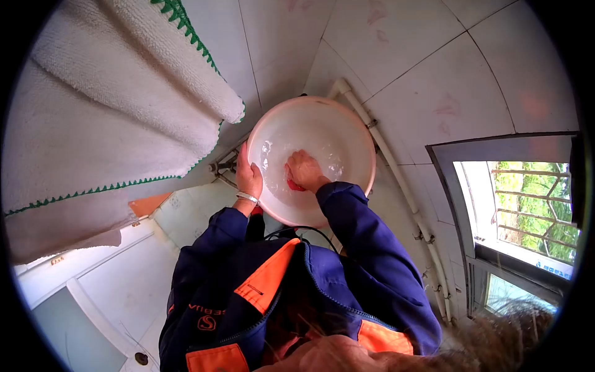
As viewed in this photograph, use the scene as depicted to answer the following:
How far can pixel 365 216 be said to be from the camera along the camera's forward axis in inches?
14.22

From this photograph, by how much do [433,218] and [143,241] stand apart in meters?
1.654

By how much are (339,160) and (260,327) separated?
0.501 meters

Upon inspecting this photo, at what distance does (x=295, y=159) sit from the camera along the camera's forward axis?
20.89 inches

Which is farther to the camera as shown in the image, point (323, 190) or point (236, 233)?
point (323, 190)

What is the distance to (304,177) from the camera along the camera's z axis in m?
0.523

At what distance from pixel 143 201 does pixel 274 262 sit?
4.889 feet

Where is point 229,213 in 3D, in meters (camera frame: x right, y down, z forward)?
(-0.142, 0.072, 0.401)

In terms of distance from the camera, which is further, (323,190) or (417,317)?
(323,190)

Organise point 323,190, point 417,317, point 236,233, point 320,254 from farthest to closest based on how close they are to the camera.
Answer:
point 323,190
point 236,233
point 320,254
point 417,317

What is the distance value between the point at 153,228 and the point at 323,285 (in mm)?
1500

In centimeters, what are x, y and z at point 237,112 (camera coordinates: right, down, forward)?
(-8.9, -11.0, 28.4)

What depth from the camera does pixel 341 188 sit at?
44.2 centimetres

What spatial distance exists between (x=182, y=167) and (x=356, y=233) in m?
0.387

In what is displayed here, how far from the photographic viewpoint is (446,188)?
1.146 ft

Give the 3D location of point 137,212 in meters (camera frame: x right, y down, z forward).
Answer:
(-1.304, 0.266, 1.184)

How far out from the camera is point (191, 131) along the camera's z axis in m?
0.226

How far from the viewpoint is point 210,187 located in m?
1.213

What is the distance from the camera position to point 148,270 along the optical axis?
860 millimetres

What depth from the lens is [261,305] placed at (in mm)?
173

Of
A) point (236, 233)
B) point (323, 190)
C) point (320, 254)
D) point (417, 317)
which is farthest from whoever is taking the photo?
point (323, 190)

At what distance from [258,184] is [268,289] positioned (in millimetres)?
271
